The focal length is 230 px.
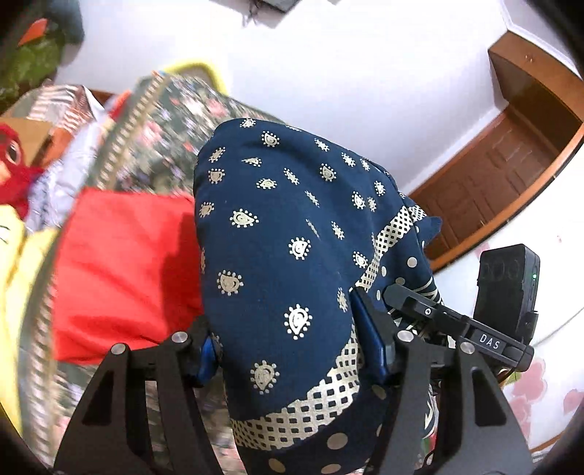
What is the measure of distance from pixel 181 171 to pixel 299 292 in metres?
0.414

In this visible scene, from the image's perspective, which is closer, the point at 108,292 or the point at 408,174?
the point at 108,292

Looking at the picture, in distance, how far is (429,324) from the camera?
0.476 ft

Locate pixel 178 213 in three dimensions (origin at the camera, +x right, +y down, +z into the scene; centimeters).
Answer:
(-16.1, -3.2, 28.7)

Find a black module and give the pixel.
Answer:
(507, 289)

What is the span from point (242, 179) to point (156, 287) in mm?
213

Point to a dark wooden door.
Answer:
(500,175)

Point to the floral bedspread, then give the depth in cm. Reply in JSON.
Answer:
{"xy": [161, 146], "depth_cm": 35.0}

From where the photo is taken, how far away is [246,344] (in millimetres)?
73

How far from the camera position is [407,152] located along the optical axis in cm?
172.2

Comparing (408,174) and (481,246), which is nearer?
(481,246)

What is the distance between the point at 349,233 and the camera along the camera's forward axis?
0.125 meters

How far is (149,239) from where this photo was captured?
0.840 feet

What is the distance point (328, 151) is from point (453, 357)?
13.2 centimetres

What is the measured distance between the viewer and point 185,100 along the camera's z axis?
39.7cm

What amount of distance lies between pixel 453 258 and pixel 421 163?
3.936 feet

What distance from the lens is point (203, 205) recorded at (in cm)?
10.8

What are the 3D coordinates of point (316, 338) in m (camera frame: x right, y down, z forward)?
(0.009, 0.037, 0.075)

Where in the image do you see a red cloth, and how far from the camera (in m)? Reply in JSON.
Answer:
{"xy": [124, 270], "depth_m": 0.217}

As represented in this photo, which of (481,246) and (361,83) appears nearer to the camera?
(481,246)

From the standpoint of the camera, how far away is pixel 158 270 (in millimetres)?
246
